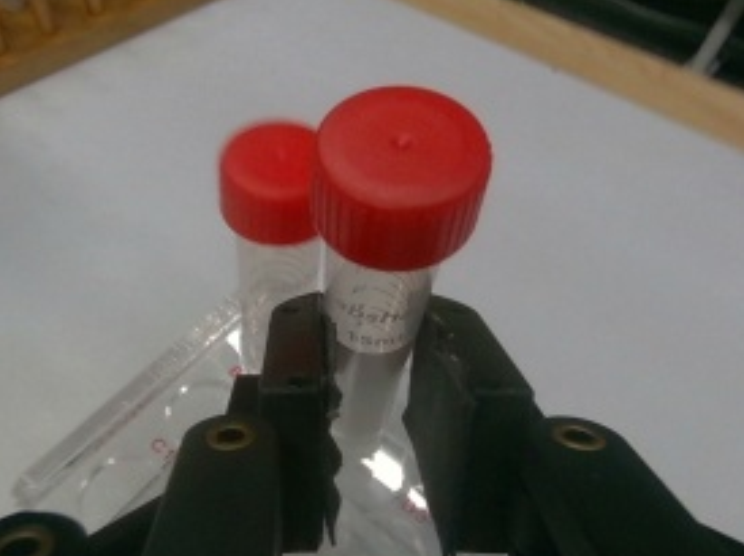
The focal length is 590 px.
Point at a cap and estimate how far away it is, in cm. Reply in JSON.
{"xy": [403, 172], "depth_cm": 5.6}
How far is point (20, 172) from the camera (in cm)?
27.6
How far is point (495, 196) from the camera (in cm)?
27.7
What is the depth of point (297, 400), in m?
0.07
